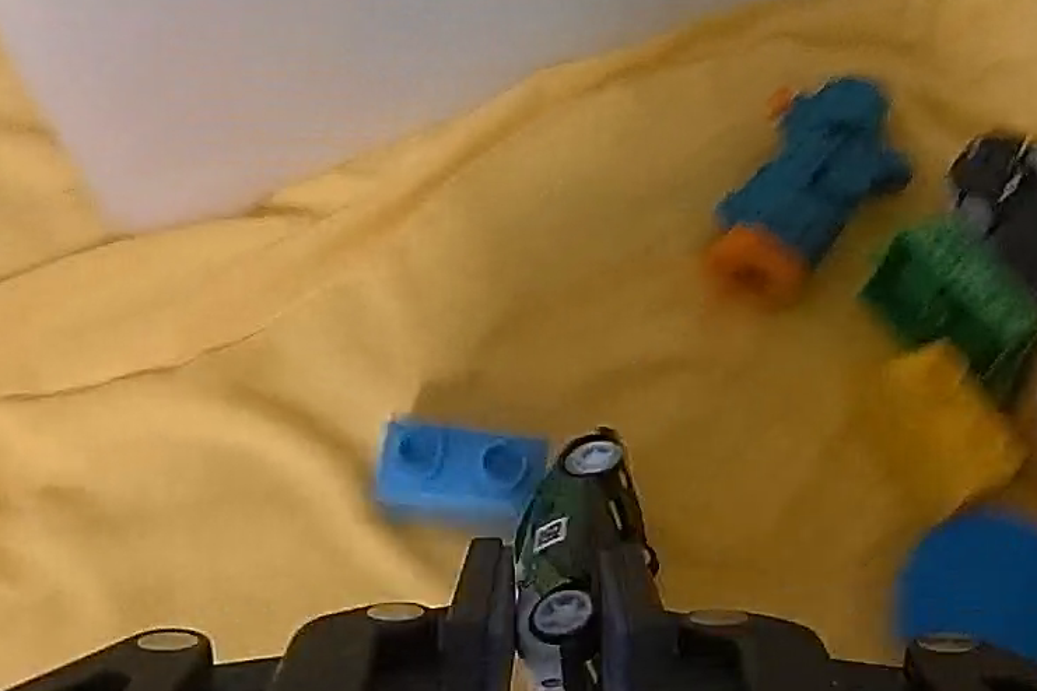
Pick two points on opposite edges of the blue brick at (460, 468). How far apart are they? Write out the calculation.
Real size ≈ 2.0 cm
Endpoints: (450, 526), (468, 427)
Size in the image = √((468 - 450)² + (526 - 427)²) = 101 px
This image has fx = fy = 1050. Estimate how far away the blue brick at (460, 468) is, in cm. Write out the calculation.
Depth = focal length · real size / size in the image = 1050 · 2.0 / 101 = 20.8 cm
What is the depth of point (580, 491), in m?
0.151
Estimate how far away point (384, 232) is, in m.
0.239
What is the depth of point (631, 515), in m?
0.153
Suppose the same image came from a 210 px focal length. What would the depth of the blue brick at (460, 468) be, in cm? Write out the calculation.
Depth = focal length · real size / size in the image = 210 · 2.0 / 101 = 4.2 cm
